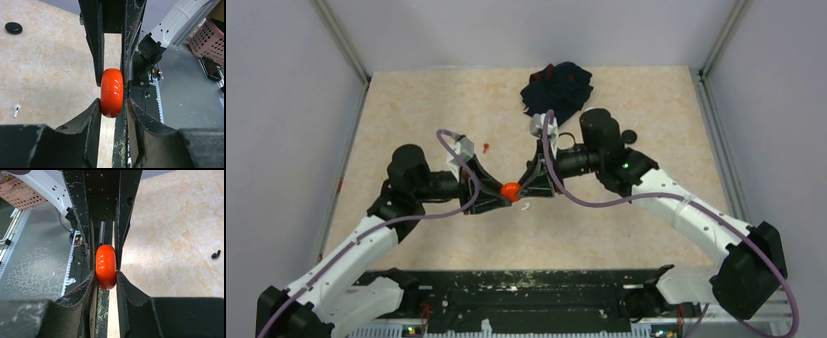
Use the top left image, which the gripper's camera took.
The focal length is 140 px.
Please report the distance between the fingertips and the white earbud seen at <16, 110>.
29.4 centimetres from the fingertips.
